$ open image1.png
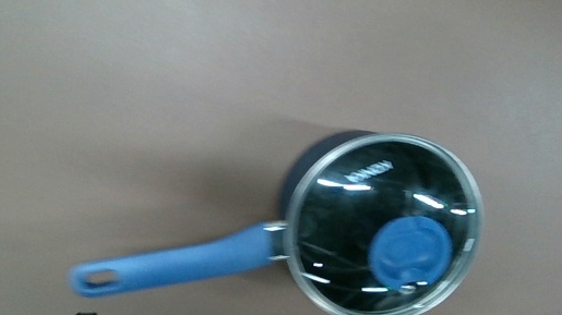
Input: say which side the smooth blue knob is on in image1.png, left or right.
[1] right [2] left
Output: [1] right
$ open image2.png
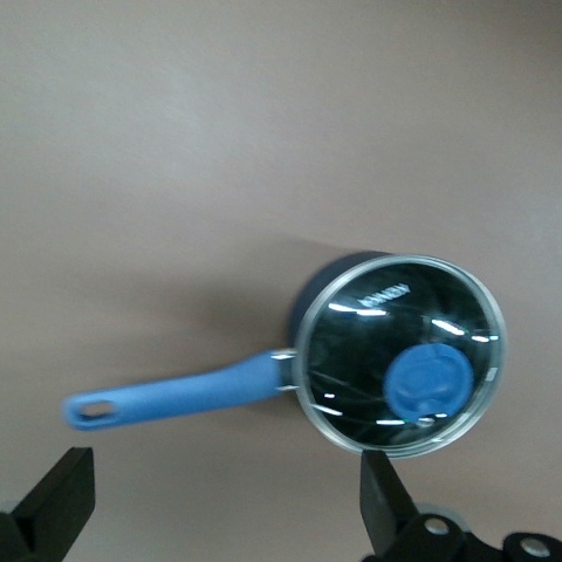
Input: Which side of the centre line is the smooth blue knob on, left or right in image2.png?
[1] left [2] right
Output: [2] right
